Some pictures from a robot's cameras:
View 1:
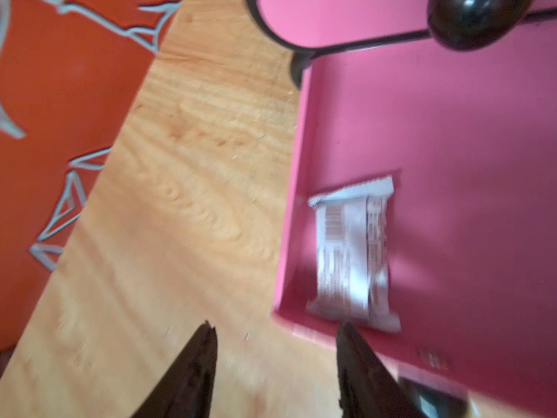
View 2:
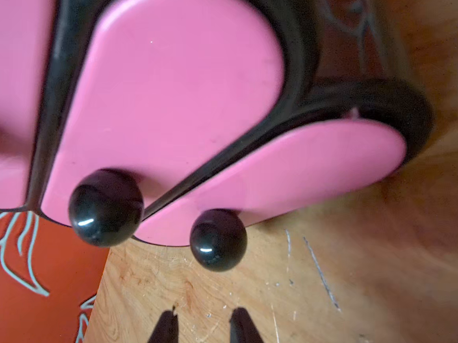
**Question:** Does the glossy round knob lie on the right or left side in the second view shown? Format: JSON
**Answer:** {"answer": "left"}

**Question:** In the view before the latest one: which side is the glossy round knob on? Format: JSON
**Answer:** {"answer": "right"}

